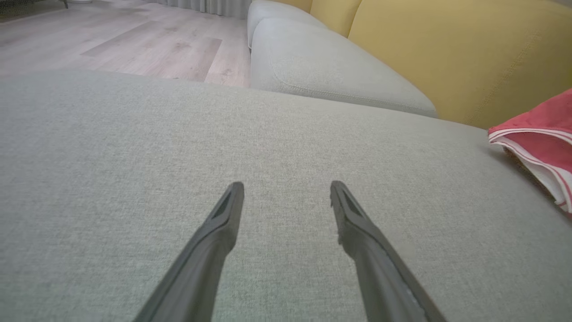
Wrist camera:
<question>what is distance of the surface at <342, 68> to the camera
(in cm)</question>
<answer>Approx. 66.1 centimetres</answer>
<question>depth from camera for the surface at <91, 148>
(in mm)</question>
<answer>Approx. 195 millimetres</answer>
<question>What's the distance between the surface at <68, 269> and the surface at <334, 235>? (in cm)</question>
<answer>Approx. 18.1 centimetres</answer>
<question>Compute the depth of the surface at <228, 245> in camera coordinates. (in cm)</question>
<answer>Approx. 8.2 centimetres</answer>
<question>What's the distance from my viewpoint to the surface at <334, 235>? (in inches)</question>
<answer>Approx. 7.1 inches</answer>
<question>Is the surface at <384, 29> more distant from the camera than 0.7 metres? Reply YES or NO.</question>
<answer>YES</answer>
